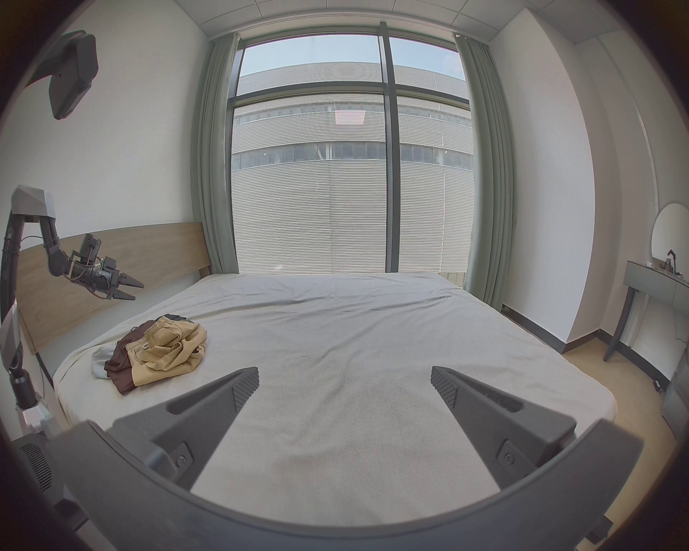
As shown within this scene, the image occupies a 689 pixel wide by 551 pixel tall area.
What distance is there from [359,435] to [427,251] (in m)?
1.466

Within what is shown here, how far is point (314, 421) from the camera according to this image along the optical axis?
32.9 centimetres

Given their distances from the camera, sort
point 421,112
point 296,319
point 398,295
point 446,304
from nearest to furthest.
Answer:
1. point 296,319
2. point 446,304
3. point 398,295
4. point 421,112

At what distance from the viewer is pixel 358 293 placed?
41.09 inches

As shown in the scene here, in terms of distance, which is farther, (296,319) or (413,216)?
(413,216)

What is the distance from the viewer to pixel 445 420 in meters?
0.297

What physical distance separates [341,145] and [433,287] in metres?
1.325

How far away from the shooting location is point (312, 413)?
0.350m

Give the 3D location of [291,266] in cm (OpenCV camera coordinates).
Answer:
(-46.1, -8.0, 160.7)

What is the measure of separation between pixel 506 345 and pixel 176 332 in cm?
108.3

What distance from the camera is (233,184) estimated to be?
141.5 cm

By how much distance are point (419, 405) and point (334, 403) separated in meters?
0.194

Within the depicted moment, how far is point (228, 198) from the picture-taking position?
137.9 cm

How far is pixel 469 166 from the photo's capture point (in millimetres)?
1301

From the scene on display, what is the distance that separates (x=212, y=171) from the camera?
1.185m

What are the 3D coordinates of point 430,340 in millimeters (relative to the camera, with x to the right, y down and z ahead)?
(296, 225, 589)

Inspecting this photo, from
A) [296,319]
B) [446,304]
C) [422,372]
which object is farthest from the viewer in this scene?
[446,304]

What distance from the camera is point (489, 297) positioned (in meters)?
1.420

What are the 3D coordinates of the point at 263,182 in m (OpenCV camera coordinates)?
(-0.689, -0.797, 1.423)

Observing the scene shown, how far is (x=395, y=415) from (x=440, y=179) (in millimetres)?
1645

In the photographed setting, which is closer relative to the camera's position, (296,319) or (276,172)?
(296,319)

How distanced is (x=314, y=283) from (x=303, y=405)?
912 millimetres
